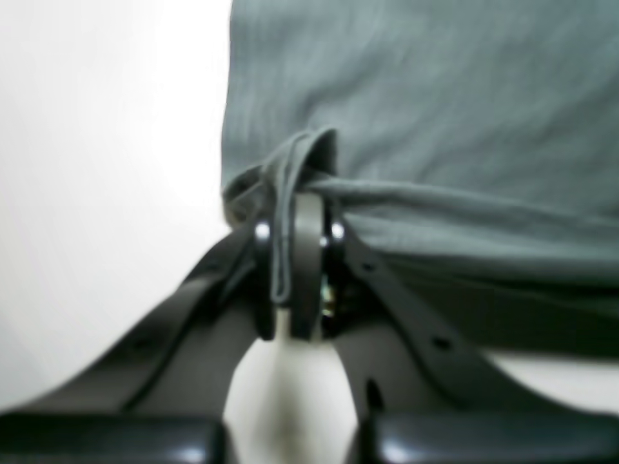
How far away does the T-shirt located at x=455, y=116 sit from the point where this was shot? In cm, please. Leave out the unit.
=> 17.9
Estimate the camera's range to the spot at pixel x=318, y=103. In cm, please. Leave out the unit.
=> 19.1
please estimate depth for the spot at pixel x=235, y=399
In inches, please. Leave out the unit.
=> 7.3
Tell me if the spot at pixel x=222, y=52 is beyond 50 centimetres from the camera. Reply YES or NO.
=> NO.
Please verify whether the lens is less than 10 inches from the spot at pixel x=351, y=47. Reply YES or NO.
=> YES.
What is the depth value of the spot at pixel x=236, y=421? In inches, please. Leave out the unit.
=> 7.3
